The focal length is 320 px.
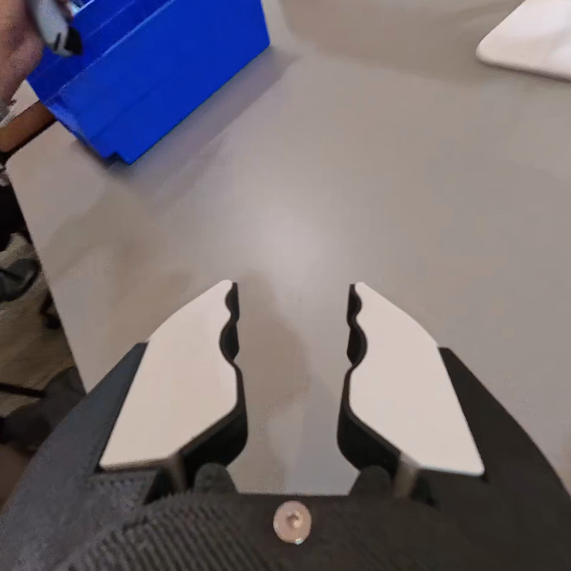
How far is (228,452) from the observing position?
0.237ft

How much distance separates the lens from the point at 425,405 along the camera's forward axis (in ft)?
0.239

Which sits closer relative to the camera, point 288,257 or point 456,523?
point 456,523

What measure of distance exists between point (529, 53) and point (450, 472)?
1.257 ft

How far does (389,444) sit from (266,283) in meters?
0.203

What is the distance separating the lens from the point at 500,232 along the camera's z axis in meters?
0.216

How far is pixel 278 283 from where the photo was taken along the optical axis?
10.12 inches

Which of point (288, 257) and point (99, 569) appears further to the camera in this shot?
point (288, 257)

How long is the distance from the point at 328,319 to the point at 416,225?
0.100m

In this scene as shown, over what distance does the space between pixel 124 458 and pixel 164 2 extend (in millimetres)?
681

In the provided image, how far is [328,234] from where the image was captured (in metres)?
0.265

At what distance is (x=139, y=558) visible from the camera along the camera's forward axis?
4.5cm

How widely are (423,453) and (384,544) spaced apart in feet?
0.073

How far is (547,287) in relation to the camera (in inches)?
7.40

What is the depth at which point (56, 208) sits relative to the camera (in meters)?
0.435

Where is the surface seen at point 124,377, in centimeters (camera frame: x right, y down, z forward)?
(-4.1, 2.4, 8.1)

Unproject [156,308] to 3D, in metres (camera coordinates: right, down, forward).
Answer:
(-0.114, 0.022, 0.287)

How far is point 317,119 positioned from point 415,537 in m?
0.371

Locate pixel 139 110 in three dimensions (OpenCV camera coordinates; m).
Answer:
(-0.172, -0.207, 0.396)

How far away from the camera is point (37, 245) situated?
40.6 centimetres
